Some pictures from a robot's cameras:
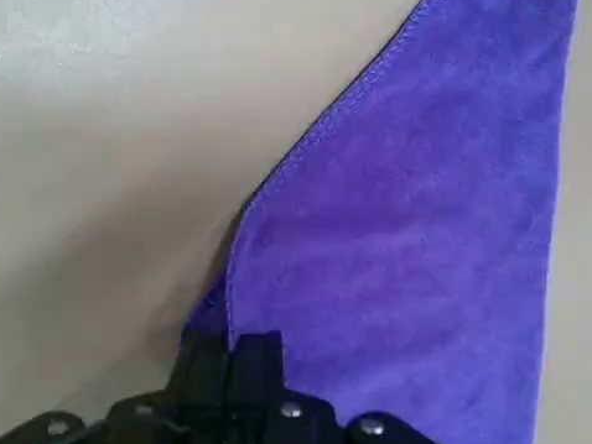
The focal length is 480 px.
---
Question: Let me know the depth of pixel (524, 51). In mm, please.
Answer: 219 mm.

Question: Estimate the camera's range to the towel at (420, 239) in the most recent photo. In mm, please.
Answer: 221 mm.

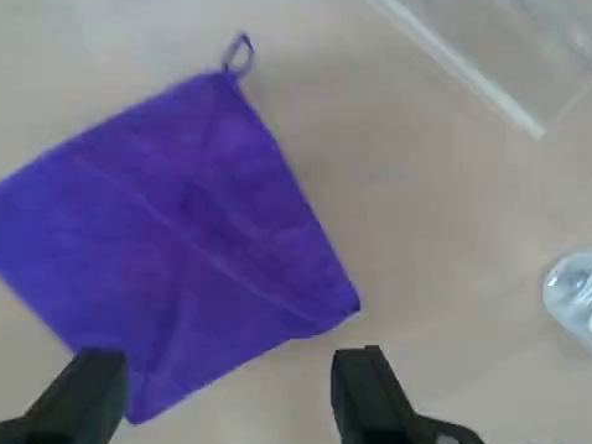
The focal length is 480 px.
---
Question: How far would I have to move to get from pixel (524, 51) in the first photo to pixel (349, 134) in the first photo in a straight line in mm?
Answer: 94 mm.

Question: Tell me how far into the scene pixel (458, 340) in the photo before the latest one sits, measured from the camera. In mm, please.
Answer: 244 mm.

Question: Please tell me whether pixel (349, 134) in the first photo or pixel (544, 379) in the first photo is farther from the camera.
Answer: Pixel (544, 379) in the first photo.

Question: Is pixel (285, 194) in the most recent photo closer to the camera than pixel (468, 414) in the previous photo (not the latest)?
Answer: No.

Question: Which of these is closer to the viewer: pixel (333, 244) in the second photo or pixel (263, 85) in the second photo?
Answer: Pixel (263, 85) in the second photo.

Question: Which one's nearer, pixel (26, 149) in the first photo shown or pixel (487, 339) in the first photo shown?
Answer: Pixel (26, 149) in the first photo shown.

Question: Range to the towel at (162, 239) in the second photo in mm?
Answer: 435 mm.

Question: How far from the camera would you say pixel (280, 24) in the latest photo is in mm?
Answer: 385 mm.

